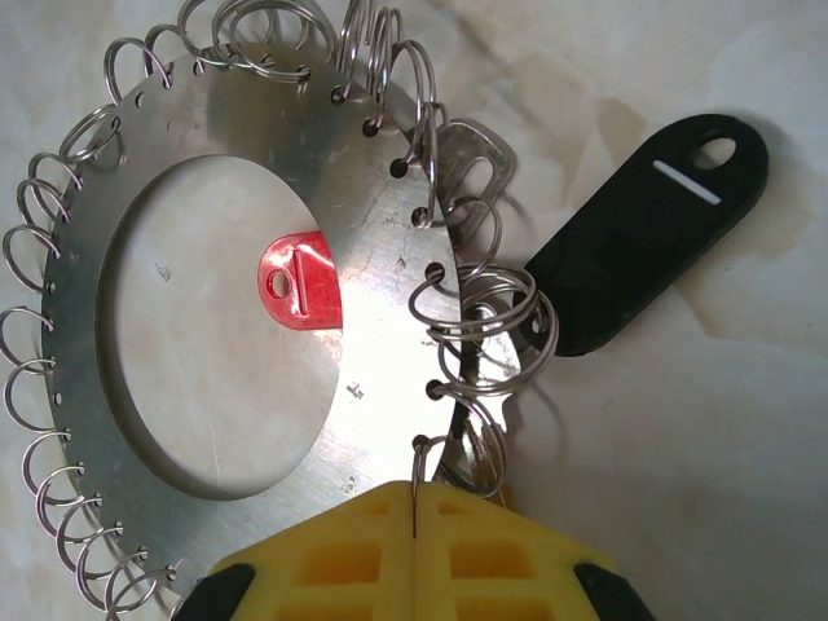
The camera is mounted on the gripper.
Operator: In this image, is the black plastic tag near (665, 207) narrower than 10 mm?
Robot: No.
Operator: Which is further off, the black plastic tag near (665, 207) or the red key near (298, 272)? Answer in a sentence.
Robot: Checking the black plastic tag near (665, 207) against the red key near (298, 272), the farther from the camera turns out to be the red key.
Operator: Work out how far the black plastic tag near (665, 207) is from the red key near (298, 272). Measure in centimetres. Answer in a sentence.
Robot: distance from the black plastic tag near (665, 207) to the red key near (298, 272) is roughly 7.6 cm
